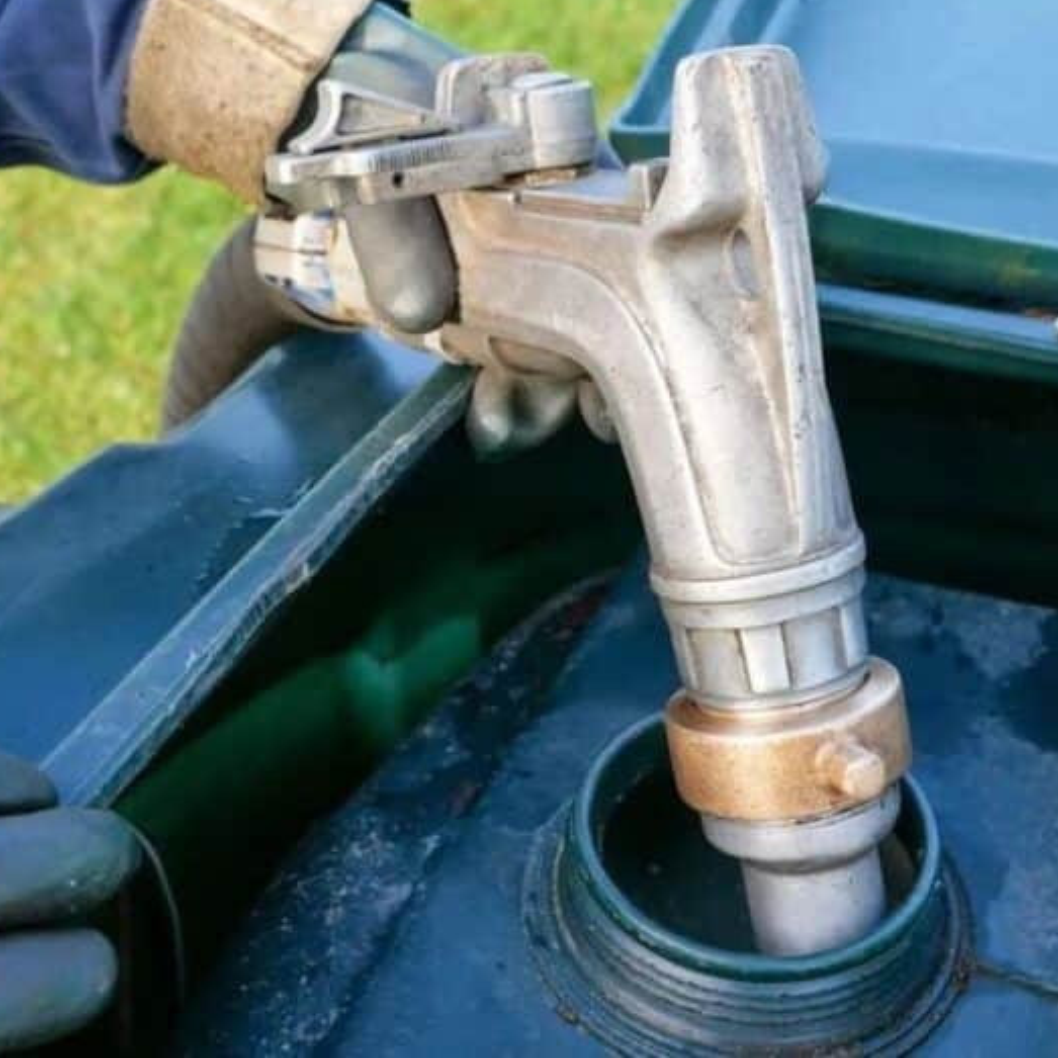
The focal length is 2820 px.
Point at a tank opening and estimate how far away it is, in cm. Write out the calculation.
Location: (700, 870)
Endpoints: (599, 850), (907, 895)
Apparent size = √((907 − 599)² + (895 − 850)²) = 311 px
Real size ≈ 9.3 cm
Depth = focal length × real size ÷ apparent size = 2820 × 9.3 ÷ 311 = 84.3 cm
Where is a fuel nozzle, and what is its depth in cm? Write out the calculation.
Location: (680, 417)
Endpoints: (522, 59), (880, 915)
Apparent size = √((880 − 522)² + (915 − 59)²) = 928 px
Real size ≈ 25.0 cm
Depth = focal length × real size ÷ apparent size = 2820 × 25.0 ÷ 928 = 76.0 cm
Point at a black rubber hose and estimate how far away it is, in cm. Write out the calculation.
Location: (225, 328)
Endpoints: (164, 431), (253, 219)
Apparent size = √((253 − 164)² + (431 − 219)²) = 230 px
Real size ≈ 9.1 cm
Depth = focal length × real size ÷ apparent size = 2820 × 9.1 ÷ 230 = 111.6 cm
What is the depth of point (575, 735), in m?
0.893
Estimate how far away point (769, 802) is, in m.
0.751
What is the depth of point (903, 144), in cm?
99.3
